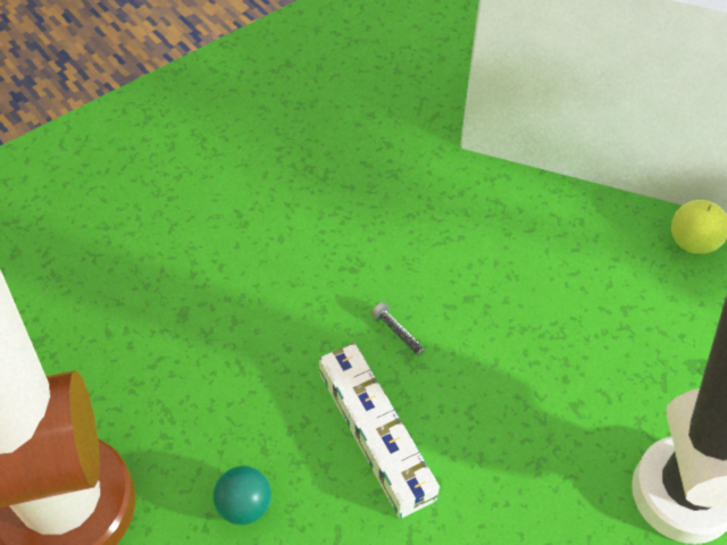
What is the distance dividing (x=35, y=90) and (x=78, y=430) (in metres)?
1.96

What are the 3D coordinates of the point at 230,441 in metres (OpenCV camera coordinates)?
(-0.141, 0.178, 0.938)

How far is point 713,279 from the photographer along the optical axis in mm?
1060

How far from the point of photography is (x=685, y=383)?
0.98 metres

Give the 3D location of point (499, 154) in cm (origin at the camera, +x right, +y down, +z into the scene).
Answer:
(17.9, -15.5, 116.9)

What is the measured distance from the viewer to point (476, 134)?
3.787 feet

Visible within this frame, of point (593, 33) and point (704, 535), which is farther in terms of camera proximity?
point (593, 33)

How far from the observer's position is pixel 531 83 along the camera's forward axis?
105.8 cm

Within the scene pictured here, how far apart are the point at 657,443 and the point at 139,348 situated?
1.862 ft

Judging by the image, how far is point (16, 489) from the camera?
0.73 m

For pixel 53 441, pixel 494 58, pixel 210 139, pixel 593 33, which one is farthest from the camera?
pixel 210 139

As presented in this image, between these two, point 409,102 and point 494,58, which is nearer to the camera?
point 494,58

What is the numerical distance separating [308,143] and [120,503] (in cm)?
53.8

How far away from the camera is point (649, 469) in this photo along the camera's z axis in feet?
2.90

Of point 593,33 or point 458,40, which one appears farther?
point 458,40

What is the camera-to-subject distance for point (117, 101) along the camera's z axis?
123.4 cm

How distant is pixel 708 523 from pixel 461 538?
0.24 m

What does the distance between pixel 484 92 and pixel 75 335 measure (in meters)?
0.57

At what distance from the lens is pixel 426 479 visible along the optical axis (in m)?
0.87

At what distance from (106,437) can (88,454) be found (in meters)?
0.18

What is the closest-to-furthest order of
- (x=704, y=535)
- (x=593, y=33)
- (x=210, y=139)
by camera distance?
(x=704, y=535)
(x=593, y=33)
(x=210, y=139)

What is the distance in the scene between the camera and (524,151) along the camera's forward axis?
45.23 inches

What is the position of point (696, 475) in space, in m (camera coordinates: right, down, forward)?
(0.291, 0.177, 0.774)
